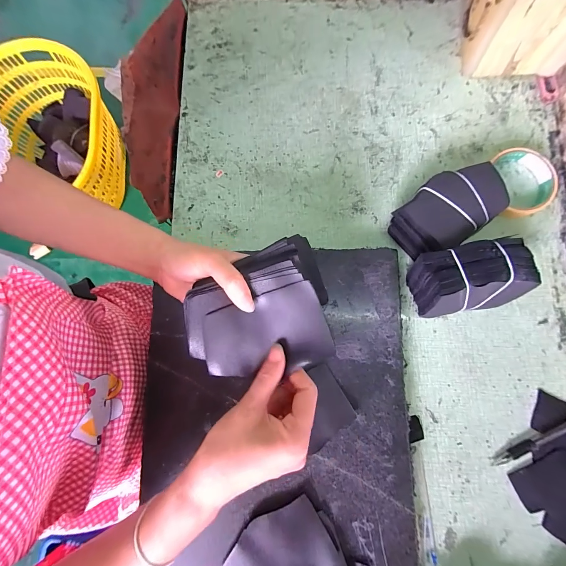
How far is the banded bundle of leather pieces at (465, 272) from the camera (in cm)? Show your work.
Edge pixels: (411, 293), (535, 262)
Real span: about 14.7 cm
Span in pixels = sqrt((535 - 411)^2 + (293 - 262)^2) = 128 px
Focal length: about 290 px
Distance = focal length * real span / span in pixels = 290 * 14.7 / 128 = 33.3 cm
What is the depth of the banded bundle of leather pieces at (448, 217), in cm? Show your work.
Edge pixels: (399, 245), (497, 171)
Real span: about 15.1 cm
Span in pixels = sqrt((497 - 399)^2 + (245 - 171)^2) = 123 px
Distance = focal length * real span / span in pixels = 290 * 15.1 / 123 = 35.6 cm
